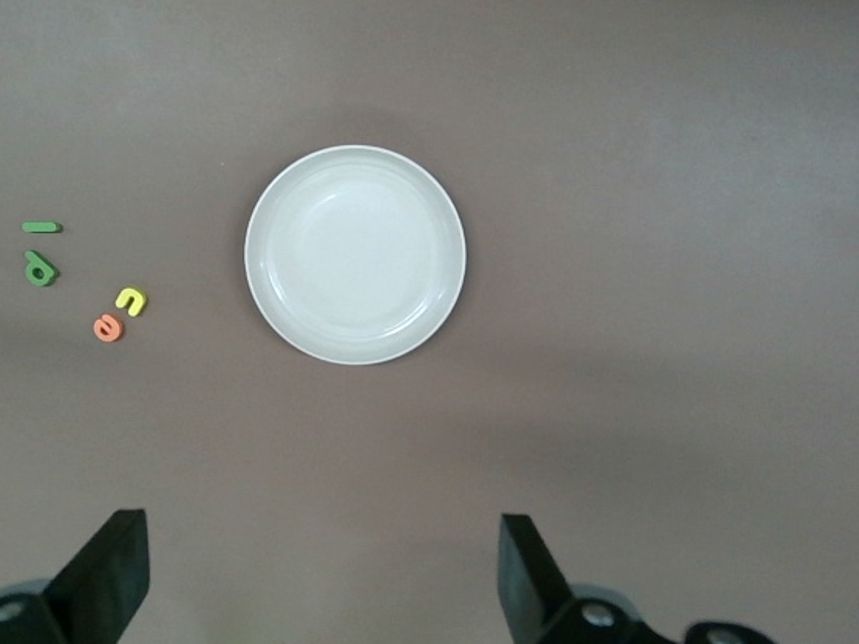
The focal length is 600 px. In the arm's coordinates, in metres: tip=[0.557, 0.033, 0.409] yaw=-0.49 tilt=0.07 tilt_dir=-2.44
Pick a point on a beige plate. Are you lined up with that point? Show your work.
Beige plate: pixel (356, 254)
Spot straight below the gripper: (364, 293)
Error right in the picture ≈ -0.007 m
Error up in the picture ≈ 0.037 m
Picture right, in the arm's axes = (cos(yaw), sin(yaw)) = (cos(-0.49), sin(-0.49)) = (0.882, -0.471)
Picture up, in the arm's axes = (-sin(yaw), cos(yaw)) = (0.471, 0.882)
Move = error right × picture right + error up × picture up = -0.007 × (0.882, -0.471) + 0.037 × (0.471, 0.882) = (0.011, 0.036) m
New position = tip + move = (0.557, 0.033) + (0.011, 0.036) = (0.568, 0.069) m
Distance to move = √(0.011² + 0.036²) = 0.038 m
Lined up (within 0.02 m)? 0.038 ≥ 0.02, so no
